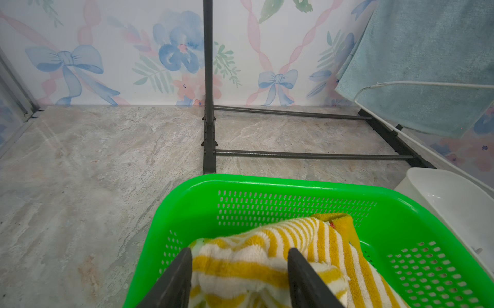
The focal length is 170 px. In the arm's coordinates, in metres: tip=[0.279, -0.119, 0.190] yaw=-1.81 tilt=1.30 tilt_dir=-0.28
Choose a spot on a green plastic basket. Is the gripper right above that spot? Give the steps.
Green plastic basket: at (217, 205)
Where the gripper would land: (239, 267)
Gap right in the image ≈ -0.020 m
Gap up in the image ≈ 0.102 m
Image right, in the arm's axes = (cos(yaw), sin(yaw)) = (cos(-1.81), sin(-1.81)) = (-0.237, -0.972)
Image up, in the arm's axes = (-sin(yaw), cos(yaw)) = (0.972, -0.237)
Move = gap right × image right + gap up × image up = -0.020 × (-0.237, -0.972) + 0.102 × (0.972, -0.237) = (0.104, -0.005) m
New position = tip + move = (0.279, -0.119) + (0.104, -0.005) = (0.383, -0.124) m
Distance to move = √(0.104² + (-0.005)²) = 0.104 m
Lined up (within 0.02 m)? 0.104 ≥ 0.02, so no
